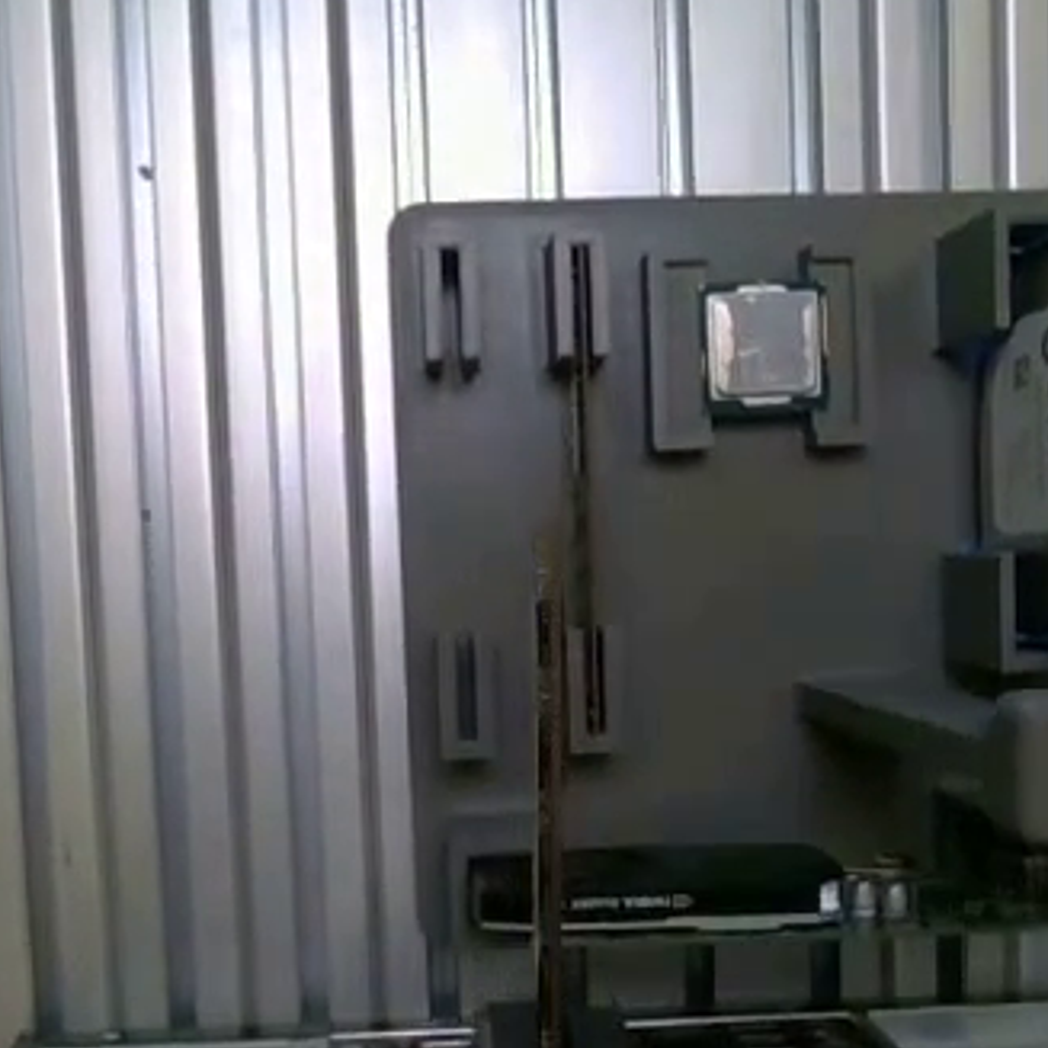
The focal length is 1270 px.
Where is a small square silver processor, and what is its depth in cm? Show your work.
Position in the image: (761, 325)
Edges: (764, 286), (764, 408)
Size in pixels = 408 − 286 = 122 px
Actual size ≈ 3.4 cm
Depth = focal length × actual size / size in pixels = 1270 × 3.4 / 122 = 35.4 cm
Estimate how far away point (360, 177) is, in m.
0.37
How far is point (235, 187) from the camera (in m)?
0.37
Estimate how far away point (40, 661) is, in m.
0.37
